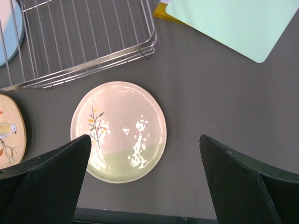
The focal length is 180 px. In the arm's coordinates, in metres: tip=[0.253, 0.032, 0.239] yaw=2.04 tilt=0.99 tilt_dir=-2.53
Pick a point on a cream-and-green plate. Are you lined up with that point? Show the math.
Cream-and-green plate: pixel (118, 131)
Spot straight below the gripper: (169, 134)
Gap right in the image: about -0.106 m
Gap up in the image: about 0.005 m
Image right, in the arm's axes = (cos(yaw), sin(yaw)) = (cos(2.04), sin(2.04)) = (-0.452, 0.892)
Image up, in the arm's axes = (-sin(yaw), cos(yaw)) = (-0.892, -0.452)
Move = gap right * image right + gap up * image up = -0.106 * (-0.452, 0.892) + 0.005 * (-0.892, -0.452) = (0.043, -0.097) m
Goal = tip + move = (0.253, 0.032) + (0.043, -0.097) = (0.296, -0.065) m
Distance to move = sqrt(0.043^2 + (-0.097)^2) = 0.106 m
Lined up (within 0.02 m)? 0.106 >= 0.02, so no
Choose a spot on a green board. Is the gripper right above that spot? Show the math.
Green board: pixel (229, 24)
Spot straight below the gripper: (169, 134)
Gap right in the image: about 0.120 m
Gap up in the image: about 0.214 m
Image right, in the arm's axes = (cos(yaw), sin(yaw)) = (cos(2.04), sin(2.04)) = (-0.452, 0.892)
Image up, in the arm's axes = (-sin(yaw), cos(yaw)) = (-0.892, -0.452)
Move = gap right * image right + gap up * image up = 0.120 * (-0.452, 0.892) + 0.214 * (-0.892, -0.452) = (-0.245, 0.010) m
Goal = tip + move = (0.253, 0.032) + (-0.245, 0.010) = (0.008, 0.042) m
Distance to move = sqrt((-0.245)^2 + 0.010^2) = 0.245 m
Lined up (within 0.02 m)? 0.245 >= 0.02, so no
